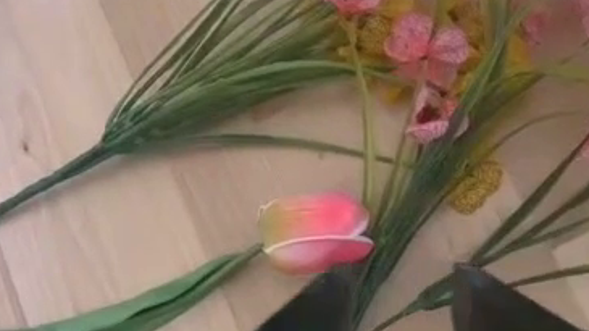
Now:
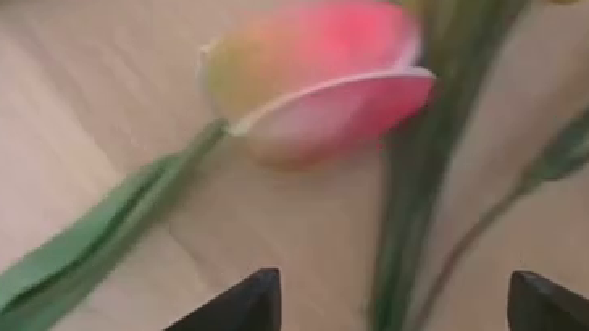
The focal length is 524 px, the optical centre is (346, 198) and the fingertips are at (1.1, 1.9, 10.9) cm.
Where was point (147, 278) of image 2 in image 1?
[205, 317]
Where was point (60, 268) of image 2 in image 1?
[165, 301]
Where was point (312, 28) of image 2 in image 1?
[317, 206]
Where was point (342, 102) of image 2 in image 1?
[321, 247]
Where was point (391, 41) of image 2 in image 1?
[352, 221]
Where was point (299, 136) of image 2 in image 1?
[296, 259]
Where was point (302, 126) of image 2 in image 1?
[298, 255]
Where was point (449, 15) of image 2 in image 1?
[393, 209]
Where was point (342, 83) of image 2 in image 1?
[323, 238]
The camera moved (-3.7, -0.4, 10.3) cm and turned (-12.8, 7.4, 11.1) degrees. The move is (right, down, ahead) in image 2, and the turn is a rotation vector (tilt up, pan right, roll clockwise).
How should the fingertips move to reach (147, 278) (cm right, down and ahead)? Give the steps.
Match in image 1: (205, 317)
Lens distortion: small
Corrected for the turn = (205, 317) rotated by (12.8, -7.4, -11.1) degrees = (150, 232)
Disparity in y = 232 - 278 = -46 px
Pixels from centre = 232 - 198 = 34 px
Depth = (focal length · move down - pixels from centre · move ahead) / disparity = (524 · (-0.4) - 34 · 10.3) / (-46) = (-209.6 - 350.2) / (-46) = -559.8 / (-46) = 12.2 cm
Right of the camera = (x - centre x) · depth / focal length = (147 - 346) · 12.2 / 524 = -4.6 cm
Down from the camera = (y - centre y) · depth / focal length = (278 - 198) · 12.2 / 524 = 1.9 cm
Offset = (right, down, depth) - fingertips = (-4.6, 1.9, 12.2) - (1.1, 1.9, 10.9) = (-5.7, 0.0, 1.3) cm
Is that point where the fingertips would close? no
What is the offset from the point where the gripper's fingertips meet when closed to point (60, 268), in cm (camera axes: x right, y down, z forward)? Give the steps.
Match in image 1: (165, 301)
Lens distortion: small
Corrected for the turn = (165, 301) rotated by (12.8, -7.4, -11.1) degrees = (104, 226)
Disparity in x = 104 - 60 = 44 px
Pixels from centre = 104 - 346 = -242 px
Depth = (focal length · move right - pixels from centre · move ahead) / disparity = (524 · (-3.7) - (-242) · 10.3) / 44 = (-1938.8 - (-2492.6)) / 44 = 553.8 / 44 = 12.6 cm
Right of the camera = (x - centre x) · depth / focal length = (60 - 346) · 12.6 / 524 = -6.9 cm
Down from the camera = (y - centre y) · depth / focal length = (268 - 198) · 12.6 / 524 = 1.7 cm
Offset = (right, down, depth) - fingertips = (-6.9, 1.7, 12.6) - (1.1, 1.9, 10.9) = (-8.0, -0.2, 1.7) cm
Is that point where the fingertips would close? no
